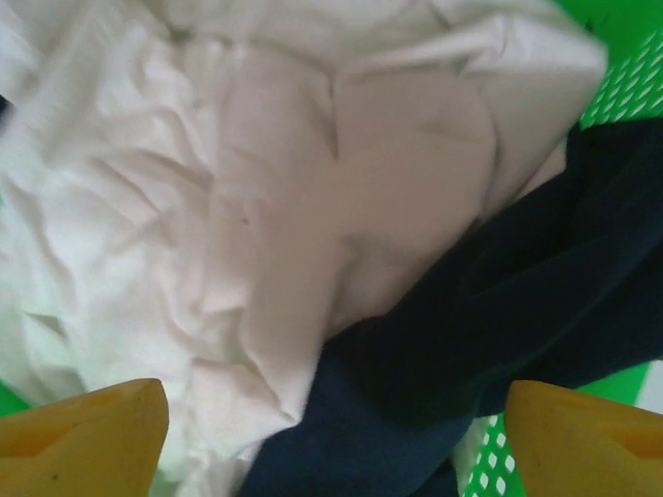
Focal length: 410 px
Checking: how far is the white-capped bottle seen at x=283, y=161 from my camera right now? I'd need a view that shows the white-capped bottle, and this one doesn't.
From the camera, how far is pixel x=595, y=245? Approximately 10.0 cm.
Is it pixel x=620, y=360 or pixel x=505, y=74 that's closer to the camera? Pixel x=620, y=360 is the nearer one.
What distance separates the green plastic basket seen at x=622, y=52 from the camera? It's 17.7 cm away.
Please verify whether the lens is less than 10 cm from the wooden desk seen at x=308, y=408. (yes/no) The camera can't see the wooden desk from here.
